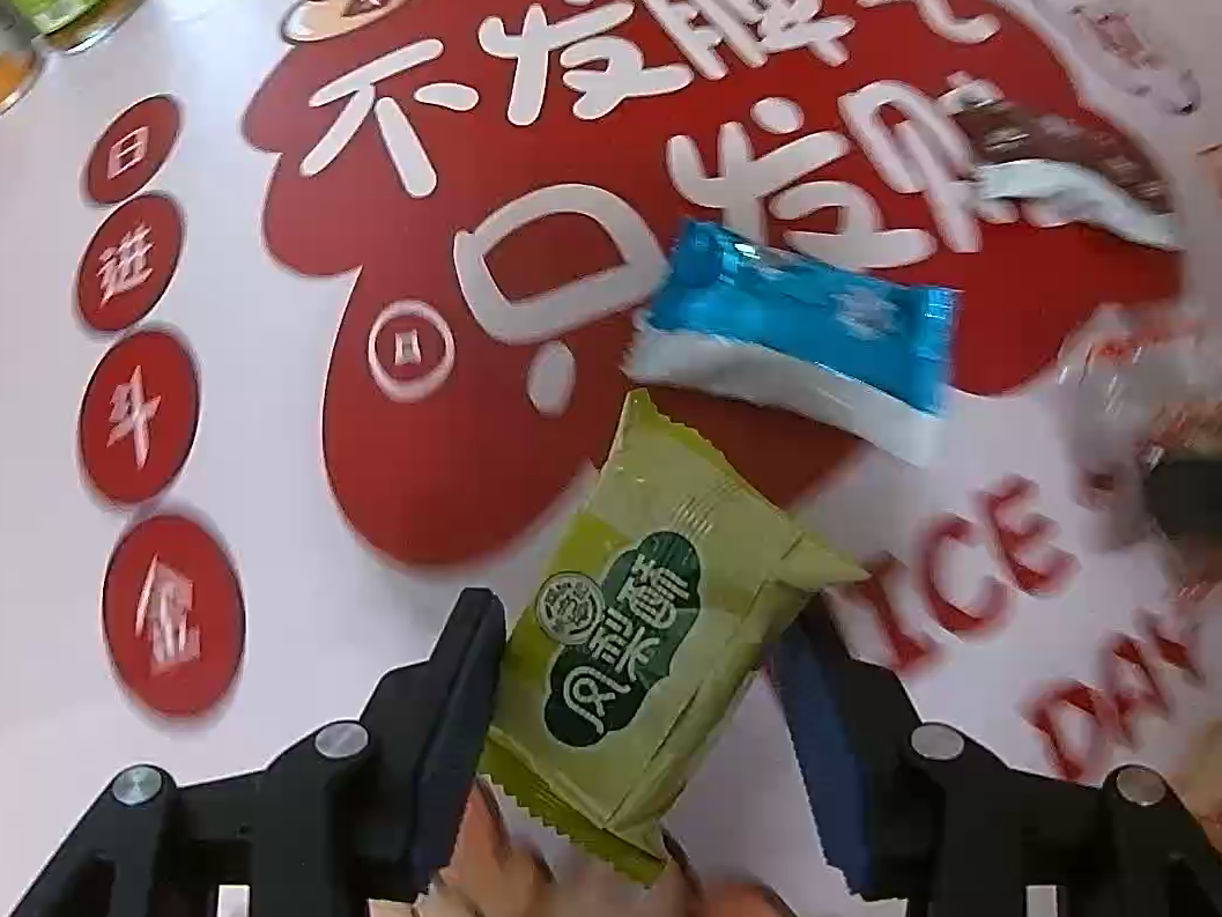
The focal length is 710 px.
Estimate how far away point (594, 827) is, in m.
0.102
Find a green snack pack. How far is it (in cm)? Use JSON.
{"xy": [654, 612], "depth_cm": 10.2}
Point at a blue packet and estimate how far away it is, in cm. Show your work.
Location: (745, 319)
Edges: (656, 295), (947, 381)
Size in the image = √((947 − 656)² + (381 − 295)²) = 303 px
True size ≈ 8.0 cm
Depth = focal length × true size / size in the image = 710 × 8.0 / 303 = 18.7 cm
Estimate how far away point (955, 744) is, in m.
0.073
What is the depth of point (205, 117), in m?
0.236
